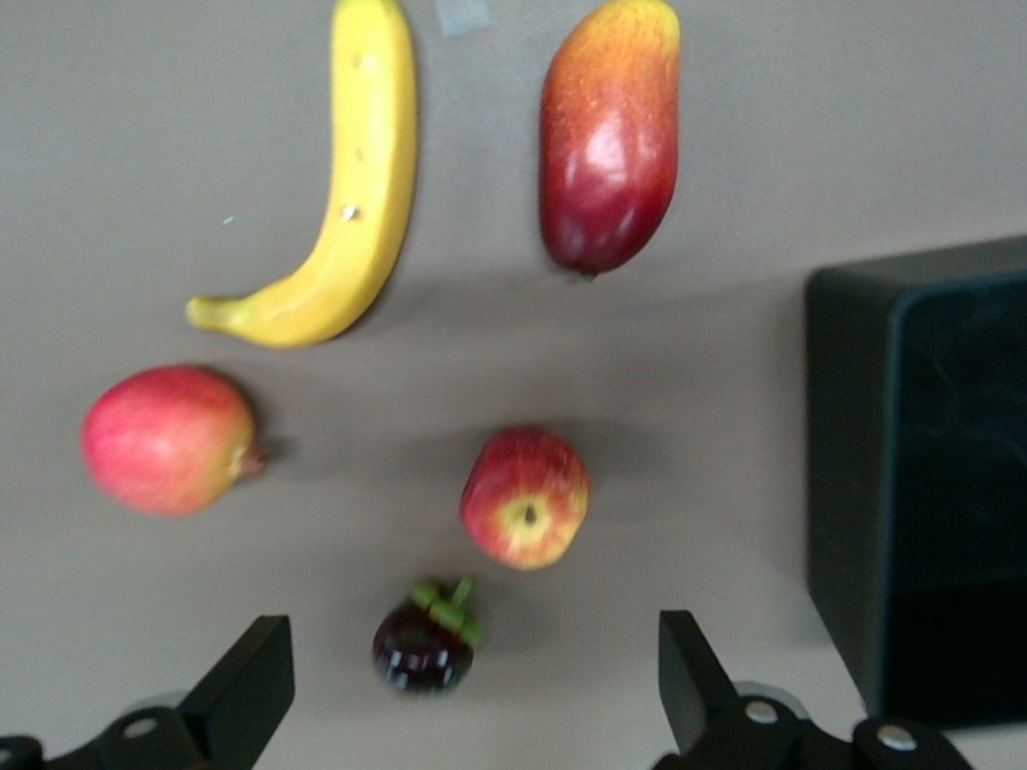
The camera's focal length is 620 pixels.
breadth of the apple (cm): 6.4
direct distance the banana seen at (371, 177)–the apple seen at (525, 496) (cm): 17.1
